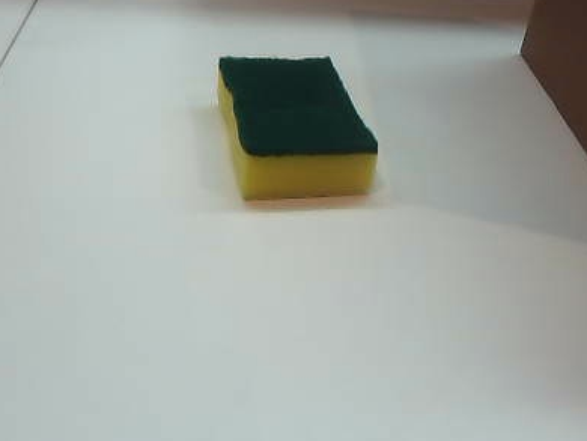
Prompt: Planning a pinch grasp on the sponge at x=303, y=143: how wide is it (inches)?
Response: Approximately 2.9 in.

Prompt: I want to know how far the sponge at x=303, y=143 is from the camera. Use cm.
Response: Looks like 34.2 cm.

